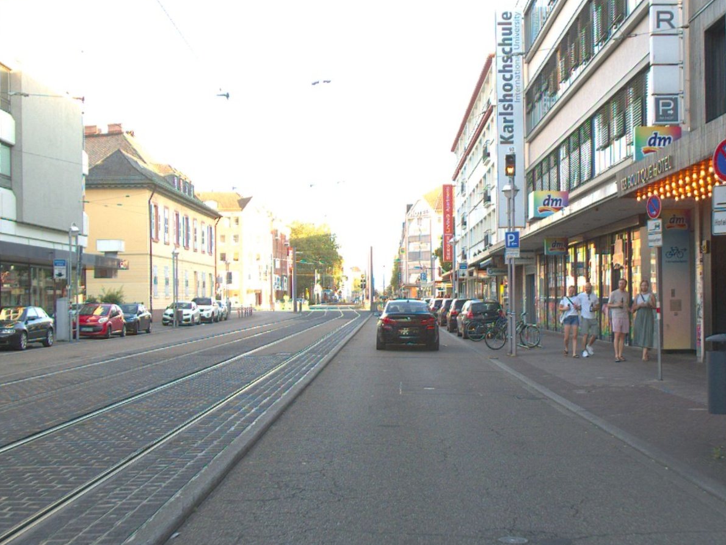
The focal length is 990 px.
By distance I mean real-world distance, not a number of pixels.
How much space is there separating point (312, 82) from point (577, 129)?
51.4 feet

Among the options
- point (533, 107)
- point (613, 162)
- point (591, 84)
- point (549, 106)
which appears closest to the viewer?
point (613, 162)

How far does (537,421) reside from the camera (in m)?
12.4

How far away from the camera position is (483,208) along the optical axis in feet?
231

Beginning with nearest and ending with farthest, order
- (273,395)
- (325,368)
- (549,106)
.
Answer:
1. (273,395)
2. (325,368)
3. (549,106)

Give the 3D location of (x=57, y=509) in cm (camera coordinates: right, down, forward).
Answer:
(-217, 160, 707)

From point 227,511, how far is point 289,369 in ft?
43.5

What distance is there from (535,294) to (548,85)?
440 inches

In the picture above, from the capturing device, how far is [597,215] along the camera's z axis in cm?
2669

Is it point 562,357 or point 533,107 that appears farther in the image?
point 533,107

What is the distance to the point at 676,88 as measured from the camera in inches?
862

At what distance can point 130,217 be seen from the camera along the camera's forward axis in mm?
67730

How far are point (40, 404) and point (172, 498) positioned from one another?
786 cm

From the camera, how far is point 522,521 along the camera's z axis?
6.83 metres

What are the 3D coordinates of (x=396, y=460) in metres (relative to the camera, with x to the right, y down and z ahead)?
(0.32, 1.70, 9.34)

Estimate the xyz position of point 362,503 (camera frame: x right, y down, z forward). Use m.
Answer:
(-0.01, 1.66, 7.43)

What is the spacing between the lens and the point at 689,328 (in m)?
24.3

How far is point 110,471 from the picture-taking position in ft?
28.2

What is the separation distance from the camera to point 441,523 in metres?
6.83

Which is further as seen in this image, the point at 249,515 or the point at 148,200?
the point at 148,200

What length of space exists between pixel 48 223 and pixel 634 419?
4023cm

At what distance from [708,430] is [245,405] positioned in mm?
6071
